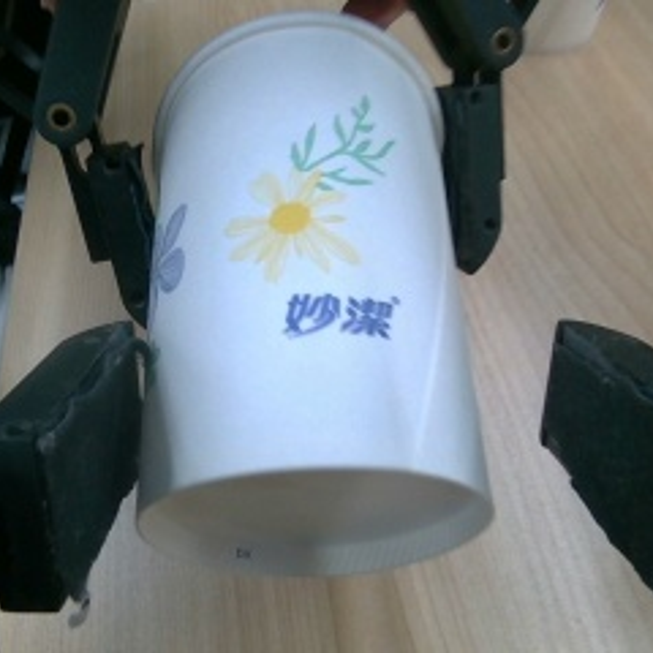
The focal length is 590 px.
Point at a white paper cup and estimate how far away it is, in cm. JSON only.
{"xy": [314, 455], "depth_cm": 6.6}
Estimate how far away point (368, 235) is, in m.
0.093
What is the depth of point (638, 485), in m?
0.075
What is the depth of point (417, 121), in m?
0.111
